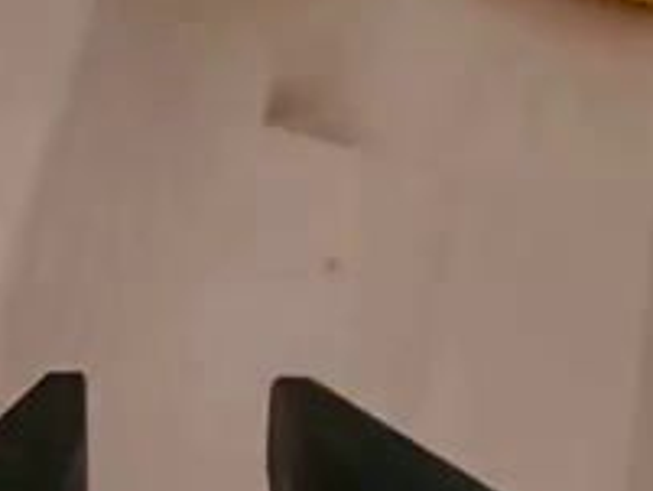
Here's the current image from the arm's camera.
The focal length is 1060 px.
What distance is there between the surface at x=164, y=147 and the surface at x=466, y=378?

I'd say 8.6 cm.

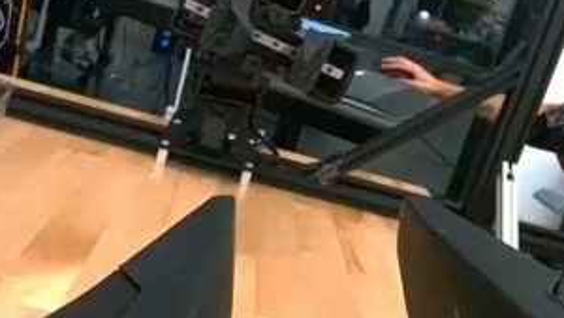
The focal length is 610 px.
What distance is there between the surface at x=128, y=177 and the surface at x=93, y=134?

I'd say 13.3 cm.

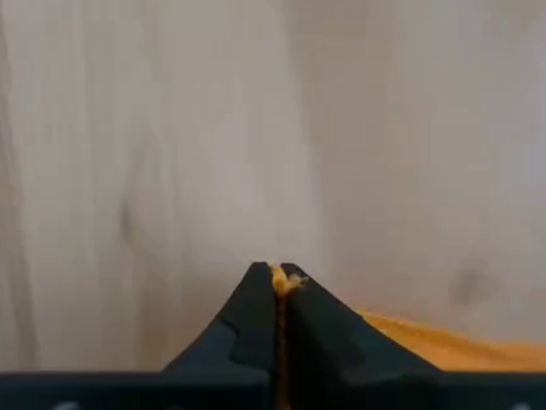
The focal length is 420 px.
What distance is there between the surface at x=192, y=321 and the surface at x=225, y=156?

I'd say 5.5 cm.

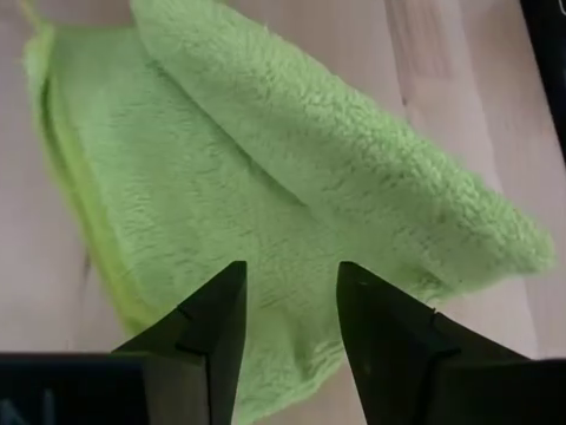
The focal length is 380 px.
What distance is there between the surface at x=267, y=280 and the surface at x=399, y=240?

I'd say 5.0 cm.

